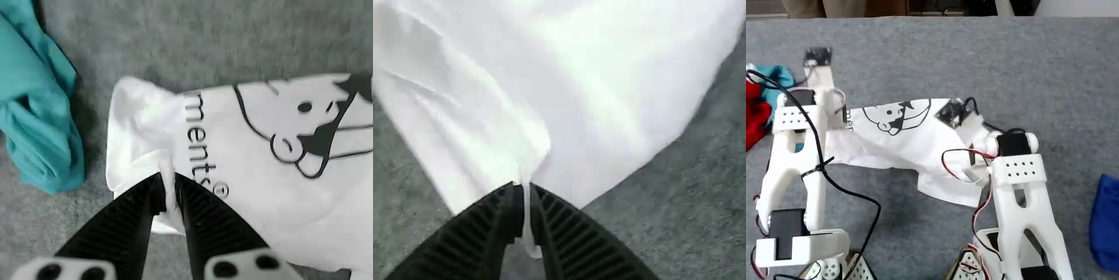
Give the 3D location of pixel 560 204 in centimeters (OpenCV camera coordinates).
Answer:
(0.1, 2.0, 12.2)

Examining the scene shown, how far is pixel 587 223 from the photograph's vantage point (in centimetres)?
11.1

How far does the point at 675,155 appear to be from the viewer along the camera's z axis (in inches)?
8.24

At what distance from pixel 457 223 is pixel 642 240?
0.460ft

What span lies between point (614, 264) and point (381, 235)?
15.1cm

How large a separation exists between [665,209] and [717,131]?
51 millimetres

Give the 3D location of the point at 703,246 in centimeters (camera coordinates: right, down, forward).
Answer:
(8.4, 6.2, 22.8)

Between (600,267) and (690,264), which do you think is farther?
(690,264)

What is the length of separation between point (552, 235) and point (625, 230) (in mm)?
121

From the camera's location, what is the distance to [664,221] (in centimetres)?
22.0

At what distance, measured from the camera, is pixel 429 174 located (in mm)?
180

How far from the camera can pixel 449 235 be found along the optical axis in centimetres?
10.2

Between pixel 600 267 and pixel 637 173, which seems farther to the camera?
pixel 637 173

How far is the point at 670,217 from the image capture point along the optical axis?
22.0 centimetres

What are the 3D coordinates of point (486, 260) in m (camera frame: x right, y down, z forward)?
(-0.018, 0.030, 0.097)

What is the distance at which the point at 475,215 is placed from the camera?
11.3cm

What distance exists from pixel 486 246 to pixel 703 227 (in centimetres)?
16.1

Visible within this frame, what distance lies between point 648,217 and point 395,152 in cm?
13.8

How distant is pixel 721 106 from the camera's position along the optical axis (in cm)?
20.5

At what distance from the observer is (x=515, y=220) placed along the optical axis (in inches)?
4.99
